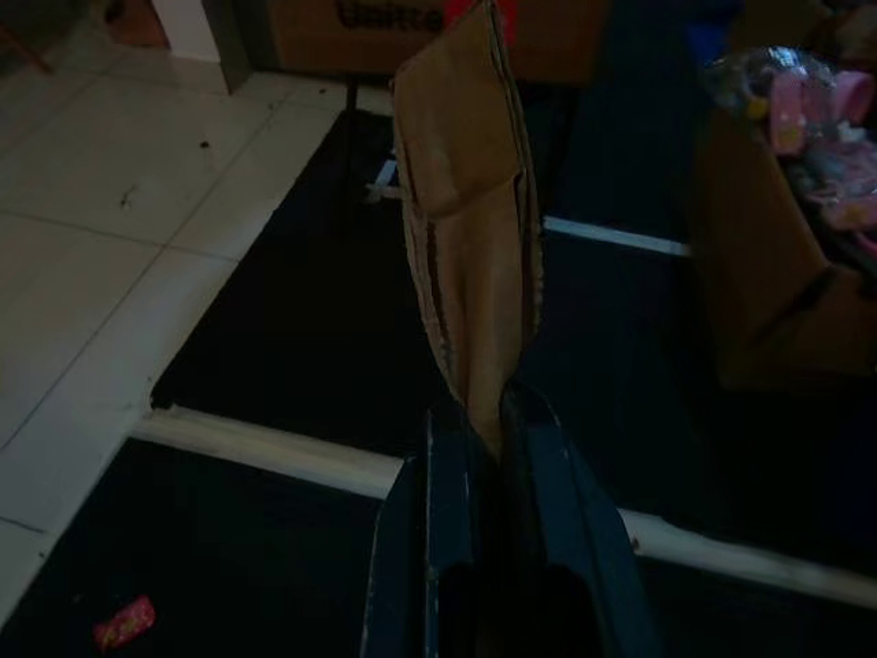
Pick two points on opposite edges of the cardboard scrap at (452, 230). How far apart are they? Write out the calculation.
True size ≈ 3.0 cm
Edge pixels: (404, 237), (539, 219)
Size in pixels = sqrt((539 - 404)^2 + (237 - 219)^2) = 136 px
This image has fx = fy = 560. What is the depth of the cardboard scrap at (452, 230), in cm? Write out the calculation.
Distance from the camera = focal length * true size / size in pixels = 560 * 3.0 / 136 = 12.4 cm
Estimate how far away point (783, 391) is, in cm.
89.0
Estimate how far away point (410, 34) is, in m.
0.75
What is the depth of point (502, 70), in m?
0.12
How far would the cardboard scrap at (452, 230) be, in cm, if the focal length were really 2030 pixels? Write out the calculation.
Distance from the camera = focal length * true size / size in pixels = 2030 * 3.0 / 136 = 44.8 cm
